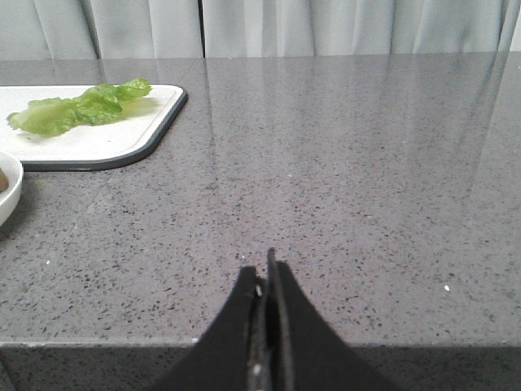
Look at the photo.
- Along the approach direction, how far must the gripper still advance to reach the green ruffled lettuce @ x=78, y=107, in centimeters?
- 33.3 cm.
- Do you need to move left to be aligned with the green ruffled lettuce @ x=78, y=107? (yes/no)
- Yes.
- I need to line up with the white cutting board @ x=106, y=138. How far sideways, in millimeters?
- Left 152 mm.
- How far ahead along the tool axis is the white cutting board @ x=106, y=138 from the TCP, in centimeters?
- 28.3 cm.
